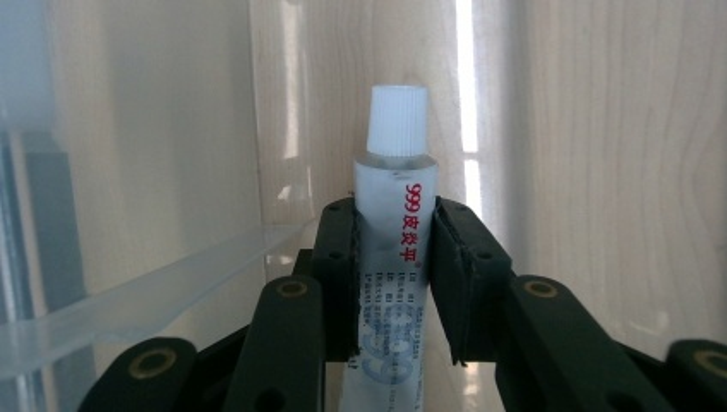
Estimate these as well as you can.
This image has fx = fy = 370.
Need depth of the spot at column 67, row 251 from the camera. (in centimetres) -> About 14.2 cm.
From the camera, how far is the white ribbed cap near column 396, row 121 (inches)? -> About 3.4 in.
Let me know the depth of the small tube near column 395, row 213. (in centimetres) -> About 9.0 cm.
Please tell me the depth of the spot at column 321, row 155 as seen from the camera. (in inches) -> About 5.3 in.
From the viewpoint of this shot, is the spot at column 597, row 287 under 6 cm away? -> No.
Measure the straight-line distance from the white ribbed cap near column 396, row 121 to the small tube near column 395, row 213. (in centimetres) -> About 2.2 cm.
